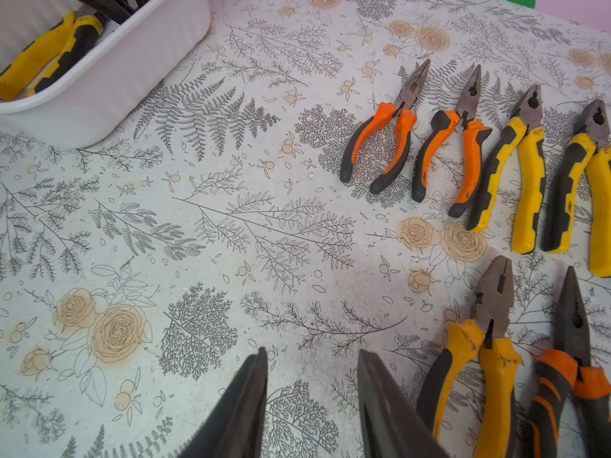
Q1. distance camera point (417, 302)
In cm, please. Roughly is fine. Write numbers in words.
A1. twenty-one centimetres

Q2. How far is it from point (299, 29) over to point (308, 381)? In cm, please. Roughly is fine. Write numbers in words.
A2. thirty-six centimetres

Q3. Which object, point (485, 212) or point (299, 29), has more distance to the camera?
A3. point (299, 29)

